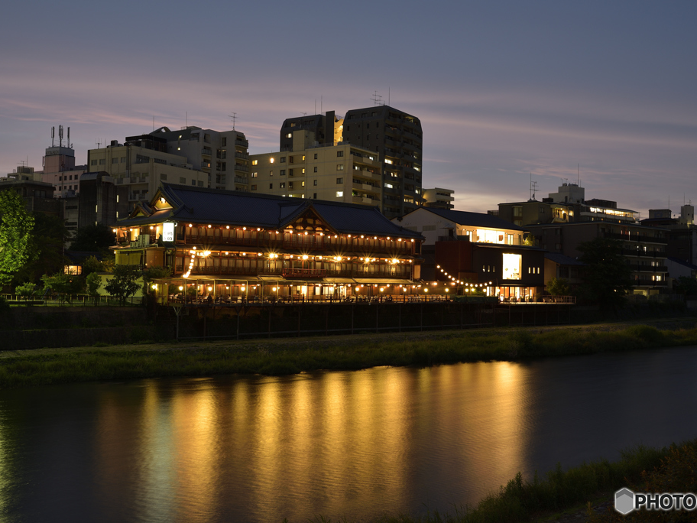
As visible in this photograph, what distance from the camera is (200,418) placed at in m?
29.5

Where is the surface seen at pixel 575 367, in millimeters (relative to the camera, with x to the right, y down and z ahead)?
(16522, 7691, 47177)

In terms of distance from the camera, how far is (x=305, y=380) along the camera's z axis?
129 ft

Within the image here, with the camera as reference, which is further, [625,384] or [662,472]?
[625,384]

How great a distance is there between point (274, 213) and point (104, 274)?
1608cm

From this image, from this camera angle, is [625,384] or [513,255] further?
[513,255]

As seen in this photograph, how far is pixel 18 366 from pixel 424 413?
22.2 metres

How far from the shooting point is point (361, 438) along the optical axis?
2685 centimetres

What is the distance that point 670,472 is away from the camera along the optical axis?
509 inches

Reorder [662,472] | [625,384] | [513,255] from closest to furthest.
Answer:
1. [662,472]
2. [625,384]
3. [513,255]

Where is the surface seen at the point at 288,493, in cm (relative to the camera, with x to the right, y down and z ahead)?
(-185, 715, 2014)

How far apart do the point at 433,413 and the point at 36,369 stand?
21.7 m

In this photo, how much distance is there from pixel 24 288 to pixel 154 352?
602 inches

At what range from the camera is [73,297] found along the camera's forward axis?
52.0 meters

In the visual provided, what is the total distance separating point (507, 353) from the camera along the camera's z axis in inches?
2026

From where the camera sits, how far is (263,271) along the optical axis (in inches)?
2276

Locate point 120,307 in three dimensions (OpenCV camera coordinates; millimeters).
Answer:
(-16569, 3360, 47646)

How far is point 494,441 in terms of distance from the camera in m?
26.6

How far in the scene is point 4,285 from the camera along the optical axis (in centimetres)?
5302

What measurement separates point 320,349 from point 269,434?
65.7 feet

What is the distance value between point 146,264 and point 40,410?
2658cm

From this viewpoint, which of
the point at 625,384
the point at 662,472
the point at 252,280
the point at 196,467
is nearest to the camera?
the point at 662,472

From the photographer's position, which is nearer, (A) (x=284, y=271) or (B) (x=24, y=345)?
(B) (x=24, y=345)
